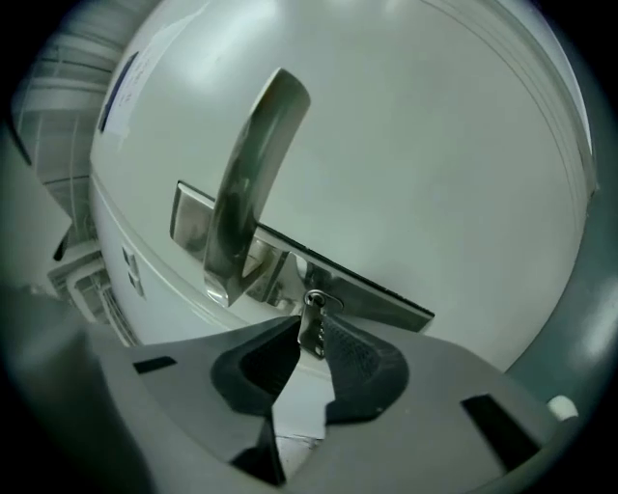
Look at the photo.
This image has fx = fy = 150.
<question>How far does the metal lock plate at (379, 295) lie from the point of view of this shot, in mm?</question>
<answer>~137 millimeters.</answer>
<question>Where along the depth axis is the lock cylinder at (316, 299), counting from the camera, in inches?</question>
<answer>~5.8 inches.</answer>
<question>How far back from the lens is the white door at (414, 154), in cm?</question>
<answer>~10.6 centimeters.</answer>
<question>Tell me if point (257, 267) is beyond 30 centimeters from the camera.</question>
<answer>No.</answer>
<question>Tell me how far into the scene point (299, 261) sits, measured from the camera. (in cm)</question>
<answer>~13.6 centimeters.</answer>
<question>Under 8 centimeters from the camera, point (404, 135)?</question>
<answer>No.</answer>
